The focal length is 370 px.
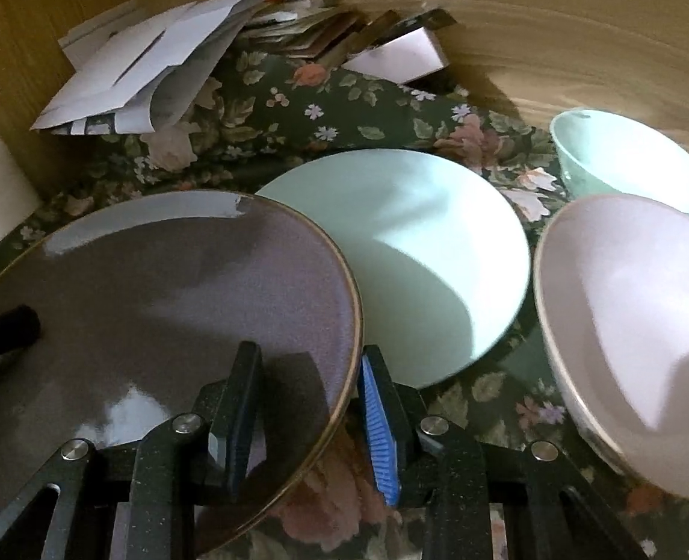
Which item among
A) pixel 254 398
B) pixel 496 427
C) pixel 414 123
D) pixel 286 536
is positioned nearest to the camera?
pixel 254 398

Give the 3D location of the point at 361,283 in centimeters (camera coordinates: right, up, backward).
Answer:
(1.0, -0.2, -21.1)

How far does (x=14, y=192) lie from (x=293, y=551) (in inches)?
12.46

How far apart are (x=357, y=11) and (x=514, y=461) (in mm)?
344

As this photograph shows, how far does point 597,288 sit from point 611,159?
165 mm

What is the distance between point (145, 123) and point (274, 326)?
0.145 meters

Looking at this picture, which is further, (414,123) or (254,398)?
(414,123)

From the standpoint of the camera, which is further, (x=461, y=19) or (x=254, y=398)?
(x=461, y=19)

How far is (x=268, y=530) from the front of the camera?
0.128 meters

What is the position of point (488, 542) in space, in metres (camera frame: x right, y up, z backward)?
(0.025, -0.043, -0.047)

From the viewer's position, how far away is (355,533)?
125mm

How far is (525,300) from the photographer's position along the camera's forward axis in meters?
0.189

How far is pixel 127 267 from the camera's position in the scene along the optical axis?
162 millimetres

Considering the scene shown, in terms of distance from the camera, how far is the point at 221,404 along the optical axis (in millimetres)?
83

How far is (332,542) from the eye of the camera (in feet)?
0.405

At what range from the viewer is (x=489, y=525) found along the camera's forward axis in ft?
0.166

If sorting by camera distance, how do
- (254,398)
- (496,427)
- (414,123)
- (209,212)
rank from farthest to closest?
(414,123) > (209,212) > (496,427) > (254,398)

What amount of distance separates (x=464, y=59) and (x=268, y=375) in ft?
0.984

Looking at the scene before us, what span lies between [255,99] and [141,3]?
11.52 inches

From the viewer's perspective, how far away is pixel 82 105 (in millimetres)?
196

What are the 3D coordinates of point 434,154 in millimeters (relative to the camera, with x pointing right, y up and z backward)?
(69, 93, -263)

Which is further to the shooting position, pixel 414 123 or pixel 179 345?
pixel 414 123

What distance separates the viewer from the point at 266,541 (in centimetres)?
12.4
